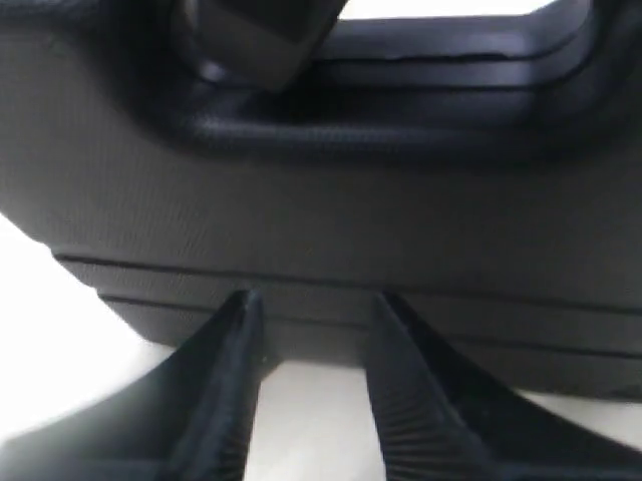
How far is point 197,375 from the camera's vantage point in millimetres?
77

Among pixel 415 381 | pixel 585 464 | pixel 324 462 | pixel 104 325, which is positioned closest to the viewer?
pixel 585 464

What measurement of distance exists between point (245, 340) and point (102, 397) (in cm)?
20.1

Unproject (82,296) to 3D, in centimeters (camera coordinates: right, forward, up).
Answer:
(-15.0, 31.6, -4.9)

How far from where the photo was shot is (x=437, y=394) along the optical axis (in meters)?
0.07

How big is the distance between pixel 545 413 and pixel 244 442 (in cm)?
6.6

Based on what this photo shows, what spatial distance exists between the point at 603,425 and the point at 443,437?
201 mm

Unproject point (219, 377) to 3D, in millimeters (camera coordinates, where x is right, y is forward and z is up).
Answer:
(-16, 81, -26)

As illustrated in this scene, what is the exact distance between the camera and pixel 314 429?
0.24m

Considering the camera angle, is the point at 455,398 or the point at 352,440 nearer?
the point at 455,398

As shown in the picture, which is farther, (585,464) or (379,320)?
(379,320)

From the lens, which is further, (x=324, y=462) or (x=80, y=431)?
(x=324, y=462)

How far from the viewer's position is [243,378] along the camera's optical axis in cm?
10.2

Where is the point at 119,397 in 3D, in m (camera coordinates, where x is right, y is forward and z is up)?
(-0.028, 0.070, -0.025)

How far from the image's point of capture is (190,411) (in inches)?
2.58

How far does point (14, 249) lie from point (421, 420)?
365 mm

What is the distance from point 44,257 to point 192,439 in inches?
13.11

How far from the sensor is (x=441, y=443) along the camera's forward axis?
0.06 metres

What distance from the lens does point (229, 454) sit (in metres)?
0.09

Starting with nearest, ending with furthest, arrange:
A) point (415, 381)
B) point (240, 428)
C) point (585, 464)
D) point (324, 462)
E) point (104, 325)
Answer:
point (585, 464), point (415, 381), point (240, 428), point (324, 462), point (104, 325)

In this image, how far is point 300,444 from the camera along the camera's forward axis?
23.2 centimetres

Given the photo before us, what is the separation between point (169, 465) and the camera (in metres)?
0.05

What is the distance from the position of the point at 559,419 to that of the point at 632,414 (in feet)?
0.67
